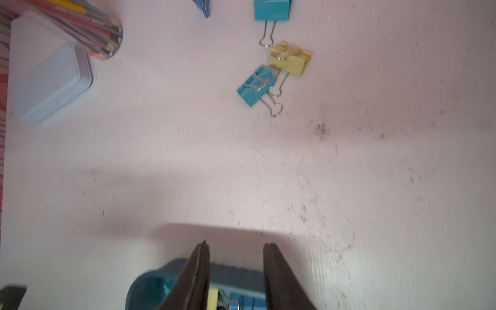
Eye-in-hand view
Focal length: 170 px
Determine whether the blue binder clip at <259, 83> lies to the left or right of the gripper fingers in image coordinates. right
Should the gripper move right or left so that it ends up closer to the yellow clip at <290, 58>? right
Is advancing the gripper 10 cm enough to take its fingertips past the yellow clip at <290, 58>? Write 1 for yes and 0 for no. 0
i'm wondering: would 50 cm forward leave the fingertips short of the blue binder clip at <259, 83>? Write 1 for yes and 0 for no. 0
